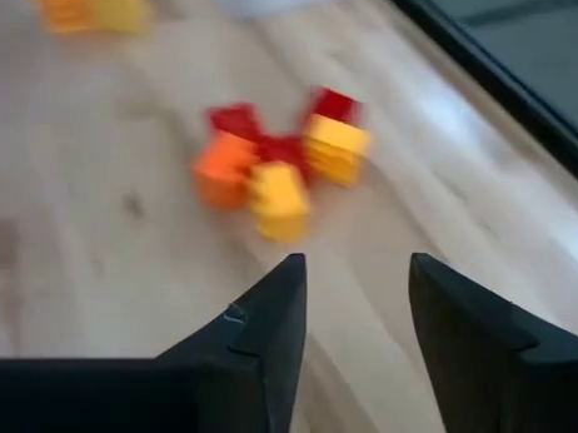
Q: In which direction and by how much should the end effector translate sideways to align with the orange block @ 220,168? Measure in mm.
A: 69 mm to the left.
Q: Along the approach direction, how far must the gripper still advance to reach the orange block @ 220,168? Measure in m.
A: 0.117 m.
